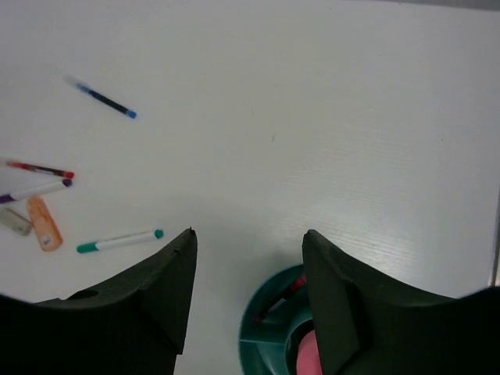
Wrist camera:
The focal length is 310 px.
Please work out how wide the orange marker at (49, 237) is. Roughly is fine.
about 28 mm

